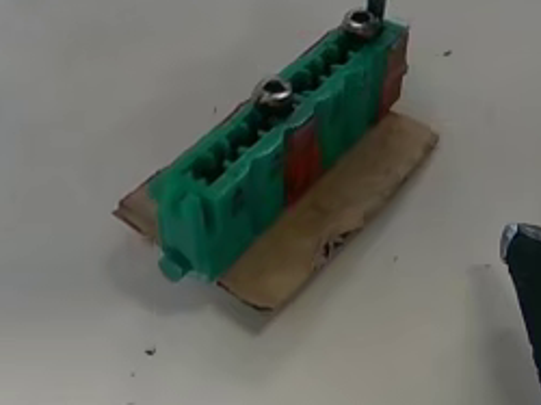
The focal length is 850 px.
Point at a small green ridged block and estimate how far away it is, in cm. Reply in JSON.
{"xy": [219, 193], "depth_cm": 10.6}
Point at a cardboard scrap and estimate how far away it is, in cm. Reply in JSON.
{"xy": [392, 150], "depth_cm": 12.6}
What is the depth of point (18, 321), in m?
0.121
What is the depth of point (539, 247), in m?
0.096
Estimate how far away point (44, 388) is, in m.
0.114
